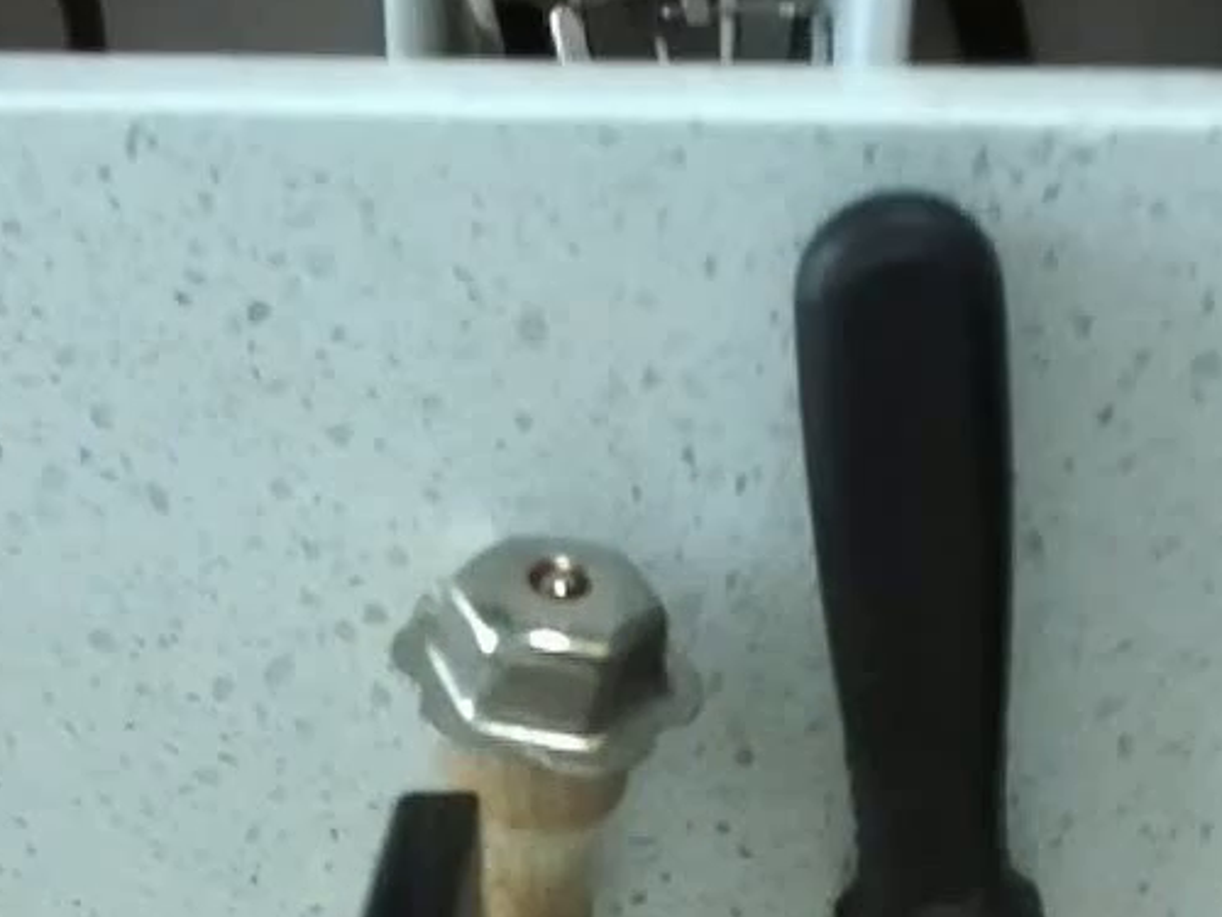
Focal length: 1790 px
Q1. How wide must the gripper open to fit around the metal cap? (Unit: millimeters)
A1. 35 mm

